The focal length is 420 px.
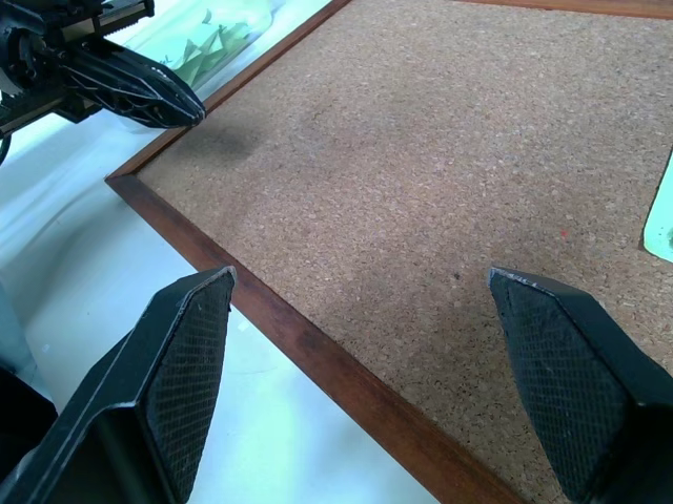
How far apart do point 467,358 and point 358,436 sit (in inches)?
2.05

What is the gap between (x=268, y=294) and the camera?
21.1 cm

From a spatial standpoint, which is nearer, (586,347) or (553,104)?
(586,347)

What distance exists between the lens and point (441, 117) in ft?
0.801

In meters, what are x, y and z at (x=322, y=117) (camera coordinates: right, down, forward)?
(-0.006, -0.091, 0.279)

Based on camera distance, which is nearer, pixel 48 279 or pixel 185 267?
pixel 185 267

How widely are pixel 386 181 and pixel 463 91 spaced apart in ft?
0.262

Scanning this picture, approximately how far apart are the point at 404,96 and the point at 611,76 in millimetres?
113

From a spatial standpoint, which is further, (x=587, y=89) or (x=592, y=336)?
(x=587, y=89)

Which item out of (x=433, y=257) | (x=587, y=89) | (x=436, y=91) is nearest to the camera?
(x=433, y=257)

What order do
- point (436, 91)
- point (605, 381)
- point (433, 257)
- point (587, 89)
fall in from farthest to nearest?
point (436, 91)
point (587, 89)
point (433, 257)
point (605, 381)

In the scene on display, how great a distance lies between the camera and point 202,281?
86mm

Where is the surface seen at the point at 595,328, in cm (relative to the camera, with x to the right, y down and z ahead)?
(4.4, 1.3, 6.8)

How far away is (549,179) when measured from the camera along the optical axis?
196 millimetres

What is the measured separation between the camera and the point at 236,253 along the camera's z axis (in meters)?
0.232

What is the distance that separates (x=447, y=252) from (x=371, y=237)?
0.038 m

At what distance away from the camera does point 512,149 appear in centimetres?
21.4

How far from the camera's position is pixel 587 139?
0.202 metres

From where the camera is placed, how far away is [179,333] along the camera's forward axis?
0.225ft

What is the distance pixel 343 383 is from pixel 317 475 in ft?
0.116

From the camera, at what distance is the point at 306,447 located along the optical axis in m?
0.166

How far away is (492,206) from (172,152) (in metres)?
0.236

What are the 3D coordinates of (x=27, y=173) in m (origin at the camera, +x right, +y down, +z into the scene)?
(-0.276, -0.072, 0.375)
